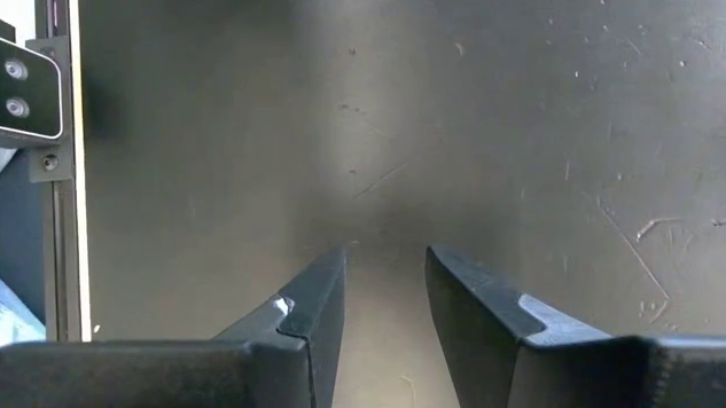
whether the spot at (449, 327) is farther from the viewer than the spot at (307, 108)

No

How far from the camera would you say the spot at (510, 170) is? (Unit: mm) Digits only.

181

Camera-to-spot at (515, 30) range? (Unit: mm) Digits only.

184

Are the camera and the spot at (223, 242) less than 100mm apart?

No

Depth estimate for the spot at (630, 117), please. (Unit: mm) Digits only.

178

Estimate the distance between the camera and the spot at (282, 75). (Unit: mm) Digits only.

191

